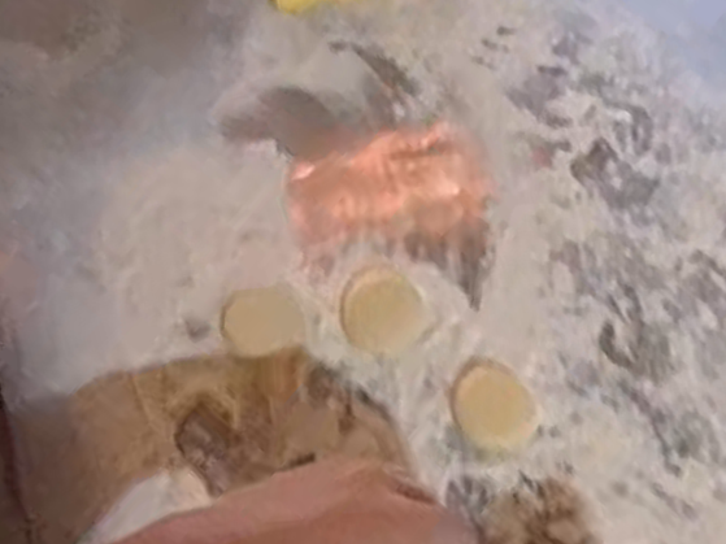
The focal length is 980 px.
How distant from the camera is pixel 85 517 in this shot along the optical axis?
0.540m

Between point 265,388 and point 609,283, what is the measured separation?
23.2 centimetres

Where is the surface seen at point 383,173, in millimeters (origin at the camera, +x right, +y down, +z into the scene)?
(14, -66, 651)

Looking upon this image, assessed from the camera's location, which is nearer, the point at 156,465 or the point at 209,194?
the point at 156,465

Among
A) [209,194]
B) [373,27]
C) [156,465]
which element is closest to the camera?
[156,465]

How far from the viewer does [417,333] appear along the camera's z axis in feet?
1.982

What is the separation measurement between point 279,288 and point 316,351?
4.6 centimetres

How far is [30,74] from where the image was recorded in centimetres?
67.1

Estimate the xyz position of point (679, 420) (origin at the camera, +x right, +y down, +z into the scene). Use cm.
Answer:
(19.2, 9.0, 59.9)

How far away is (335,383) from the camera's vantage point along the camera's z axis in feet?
1.931

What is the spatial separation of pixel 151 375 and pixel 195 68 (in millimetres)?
229

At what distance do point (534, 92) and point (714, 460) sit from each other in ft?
0.898

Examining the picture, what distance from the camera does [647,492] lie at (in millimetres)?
578

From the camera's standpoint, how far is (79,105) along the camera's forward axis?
66.3cm

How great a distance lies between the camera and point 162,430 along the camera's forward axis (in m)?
0.560

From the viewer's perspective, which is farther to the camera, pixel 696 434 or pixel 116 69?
pixel 116 69

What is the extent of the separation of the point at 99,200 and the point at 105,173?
0.068ft

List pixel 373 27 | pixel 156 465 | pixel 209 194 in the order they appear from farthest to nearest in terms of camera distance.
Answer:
pixel 373 27, pixel 209 194, pixel 156 465

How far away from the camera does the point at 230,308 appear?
59.6 centimetres

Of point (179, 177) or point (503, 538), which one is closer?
point (503, 538)

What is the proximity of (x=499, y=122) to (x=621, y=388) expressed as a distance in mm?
201

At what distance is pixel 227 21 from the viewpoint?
0.696 meters

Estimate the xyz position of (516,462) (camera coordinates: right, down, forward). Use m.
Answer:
(0.090, 0.112, 0.577)
